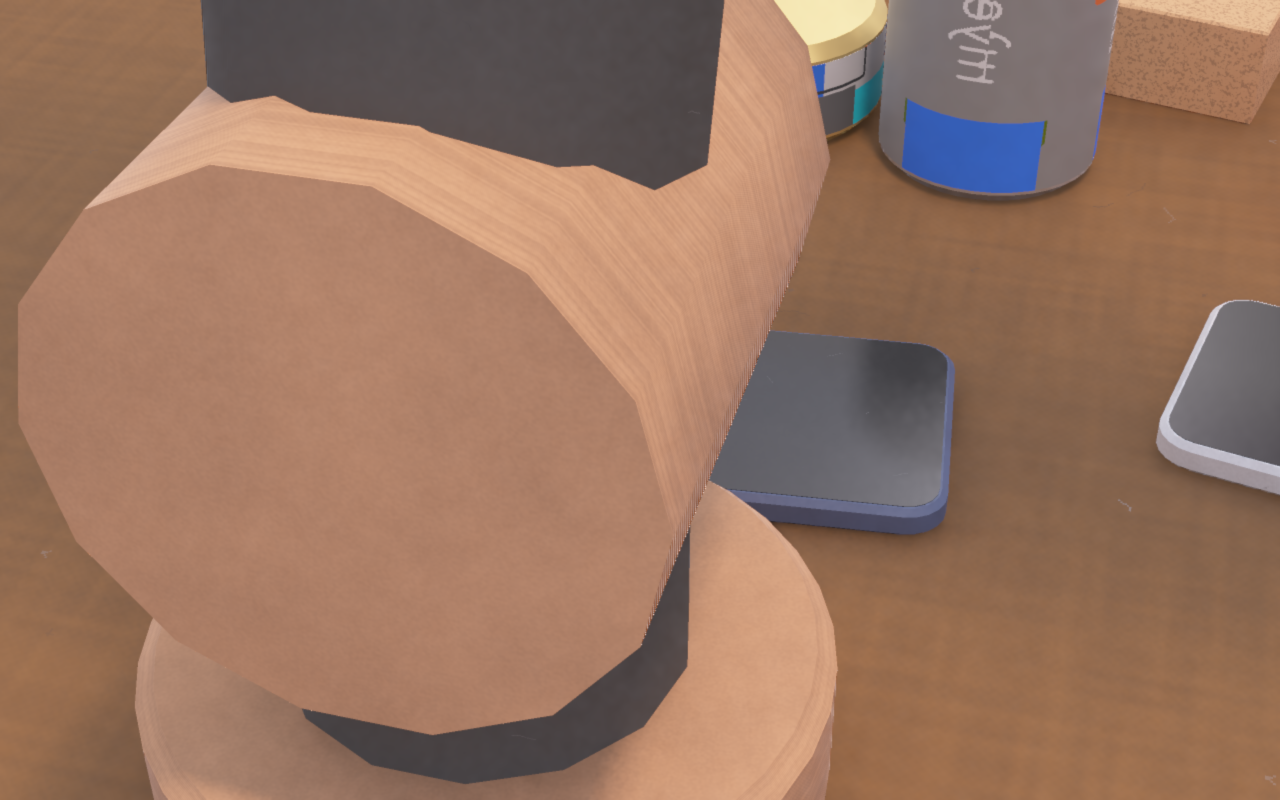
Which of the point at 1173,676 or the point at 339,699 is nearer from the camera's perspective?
the point at 339,699

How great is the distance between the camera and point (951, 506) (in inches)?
17.98

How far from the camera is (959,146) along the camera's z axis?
559 millimetres

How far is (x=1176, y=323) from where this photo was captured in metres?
0.519

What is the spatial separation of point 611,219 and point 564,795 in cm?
11.7

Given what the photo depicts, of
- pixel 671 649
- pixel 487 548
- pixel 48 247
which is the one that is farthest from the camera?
pixel 48 247

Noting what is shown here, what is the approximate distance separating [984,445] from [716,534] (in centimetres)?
10.8

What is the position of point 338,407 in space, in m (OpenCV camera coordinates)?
(-0.043, 0.001, 0.273)

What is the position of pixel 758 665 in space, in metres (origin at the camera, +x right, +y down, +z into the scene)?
(0.022, 0.050, 0.364)

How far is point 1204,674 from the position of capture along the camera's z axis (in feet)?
1.348

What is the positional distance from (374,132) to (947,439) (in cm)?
23.7

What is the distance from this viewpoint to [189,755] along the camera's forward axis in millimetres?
346

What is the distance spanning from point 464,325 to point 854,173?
344 mm

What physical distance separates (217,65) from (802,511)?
0.678 feet

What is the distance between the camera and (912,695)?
0.406 m

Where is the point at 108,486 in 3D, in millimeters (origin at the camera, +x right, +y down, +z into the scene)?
(-82, 13, 296)

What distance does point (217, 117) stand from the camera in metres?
0.275

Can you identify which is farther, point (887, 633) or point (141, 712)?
point (887, 633)

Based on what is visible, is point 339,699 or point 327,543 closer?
point 327,543

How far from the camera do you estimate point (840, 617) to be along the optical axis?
426mm

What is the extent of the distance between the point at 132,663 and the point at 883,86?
0.291 metres

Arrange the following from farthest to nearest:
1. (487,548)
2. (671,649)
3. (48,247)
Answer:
(48,247), (671,649), (487,548)

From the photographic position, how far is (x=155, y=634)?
37.4cm
